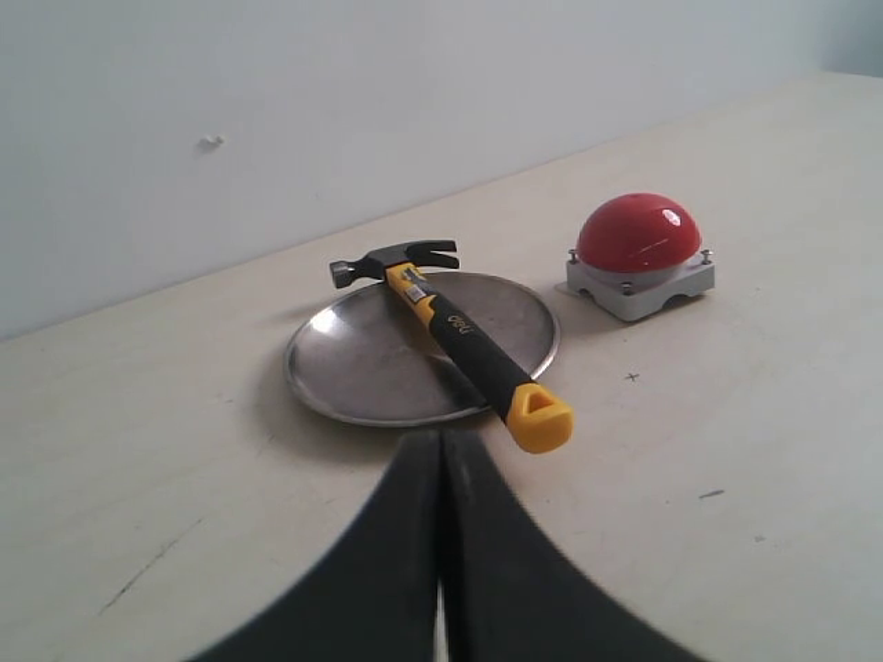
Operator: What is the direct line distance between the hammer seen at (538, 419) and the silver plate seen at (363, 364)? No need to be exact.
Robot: 19 centimetres
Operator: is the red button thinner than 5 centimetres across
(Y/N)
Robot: N
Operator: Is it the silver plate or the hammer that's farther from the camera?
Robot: The silver plate
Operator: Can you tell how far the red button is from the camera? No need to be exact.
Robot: 51 centimetres
